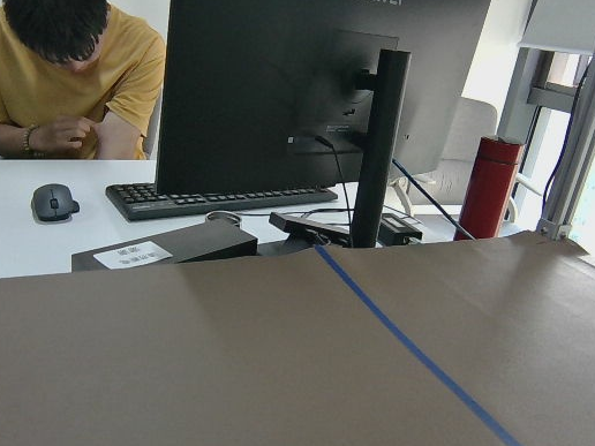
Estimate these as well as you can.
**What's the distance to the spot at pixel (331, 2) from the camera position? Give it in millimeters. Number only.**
638

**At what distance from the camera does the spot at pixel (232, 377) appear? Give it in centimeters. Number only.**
38.8

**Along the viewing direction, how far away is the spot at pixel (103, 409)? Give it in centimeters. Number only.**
33.9

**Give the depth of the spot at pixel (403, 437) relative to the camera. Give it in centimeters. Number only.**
37.5

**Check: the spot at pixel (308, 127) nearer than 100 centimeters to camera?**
Yes.

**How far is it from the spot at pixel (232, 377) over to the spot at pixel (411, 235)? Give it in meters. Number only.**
0.374

